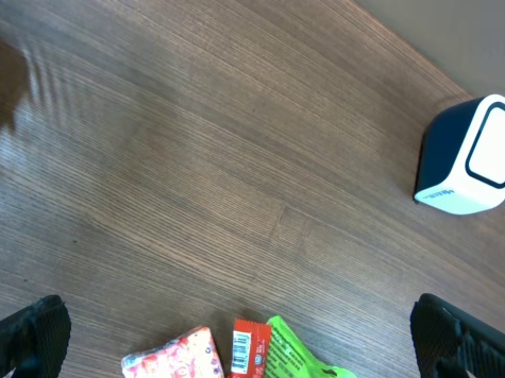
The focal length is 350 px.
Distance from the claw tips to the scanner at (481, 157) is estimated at 15 inches.
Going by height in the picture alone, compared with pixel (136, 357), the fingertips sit higher.
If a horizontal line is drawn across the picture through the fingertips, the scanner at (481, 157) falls above it.
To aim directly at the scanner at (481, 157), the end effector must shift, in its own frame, down.
